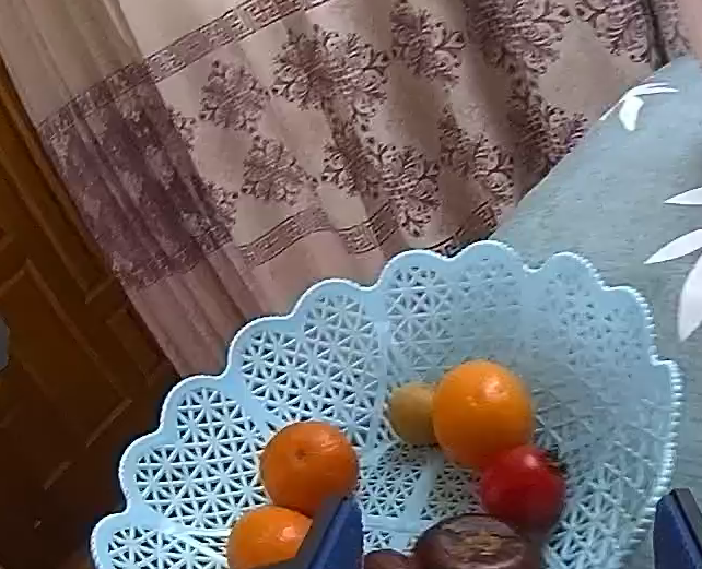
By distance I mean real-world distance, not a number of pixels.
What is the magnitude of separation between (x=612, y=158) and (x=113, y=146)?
1.208 metres

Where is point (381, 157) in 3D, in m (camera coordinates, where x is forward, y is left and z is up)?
(0.857, -0.035, 0.162)

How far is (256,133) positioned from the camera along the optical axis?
121.6 cm

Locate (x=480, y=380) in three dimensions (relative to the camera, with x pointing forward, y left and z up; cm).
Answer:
(24.2, -4.7, -3.5)

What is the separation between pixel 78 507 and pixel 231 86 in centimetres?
122.9

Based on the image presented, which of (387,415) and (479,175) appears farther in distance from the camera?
(479,175)

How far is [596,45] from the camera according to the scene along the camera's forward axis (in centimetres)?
61.7

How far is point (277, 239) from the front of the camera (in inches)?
50.98

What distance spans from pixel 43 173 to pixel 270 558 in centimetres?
164.6

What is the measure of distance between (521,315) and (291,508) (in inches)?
4.79

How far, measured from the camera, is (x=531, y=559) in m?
0.184

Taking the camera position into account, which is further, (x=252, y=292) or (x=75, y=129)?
(x=252, y=292)

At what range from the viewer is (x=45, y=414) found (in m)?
1.659

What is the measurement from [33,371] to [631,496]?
5.696 feet

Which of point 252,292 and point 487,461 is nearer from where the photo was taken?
point 487,461

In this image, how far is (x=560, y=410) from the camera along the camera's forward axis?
0.242 metres

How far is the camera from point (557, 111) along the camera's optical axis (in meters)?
0.705

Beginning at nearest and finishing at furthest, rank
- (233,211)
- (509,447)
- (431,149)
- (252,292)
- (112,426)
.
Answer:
1. (509,447)
2. (431,149)
3. (233,211)
4. (252,292)
5. (112,426)

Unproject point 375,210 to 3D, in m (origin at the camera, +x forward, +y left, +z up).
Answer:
(1.109, -0.039, 0.122)

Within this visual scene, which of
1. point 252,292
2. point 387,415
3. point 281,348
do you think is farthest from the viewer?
point 252,292

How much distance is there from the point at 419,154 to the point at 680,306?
618 millimetres

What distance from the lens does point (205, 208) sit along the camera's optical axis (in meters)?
1.457

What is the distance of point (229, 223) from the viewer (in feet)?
4.161
